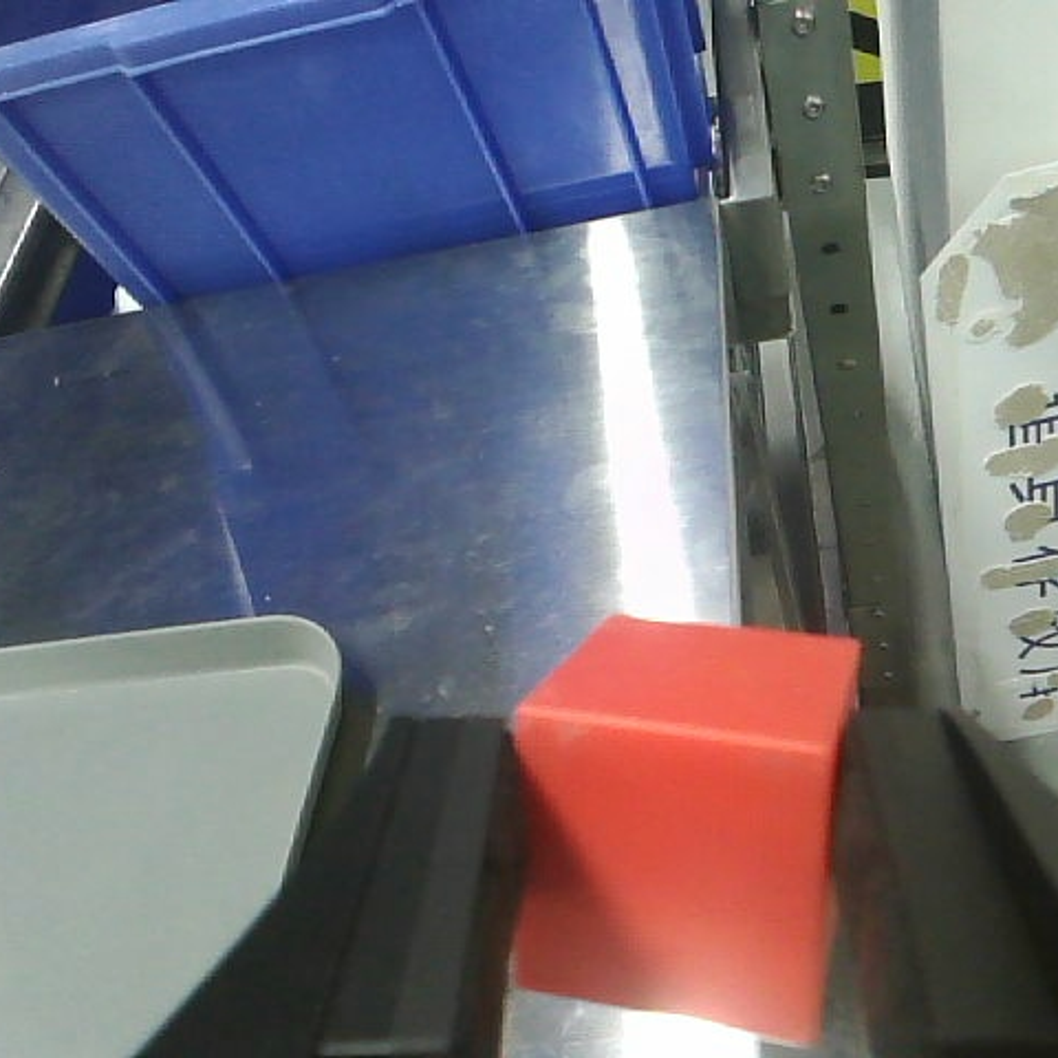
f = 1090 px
The true length of the red block, not its pixel size, is 43 mm.
The real-world width of the red block is close to 31 mm.
